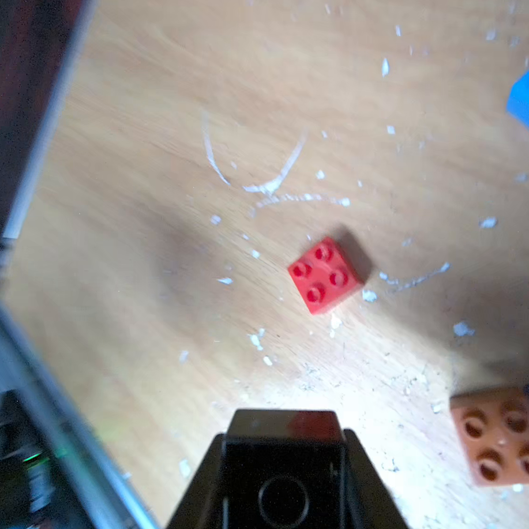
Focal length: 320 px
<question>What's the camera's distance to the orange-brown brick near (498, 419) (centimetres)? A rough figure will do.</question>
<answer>14 cm</answer>
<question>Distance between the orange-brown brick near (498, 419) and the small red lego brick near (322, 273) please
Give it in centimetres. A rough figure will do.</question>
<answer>10 cm</answer>
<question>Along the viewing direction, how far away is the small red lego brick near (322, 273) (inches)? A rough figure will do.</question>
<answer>7 in</answer>
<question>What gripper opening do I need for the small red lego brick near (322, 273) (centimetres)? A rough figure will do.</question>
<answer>3 cm</answer>
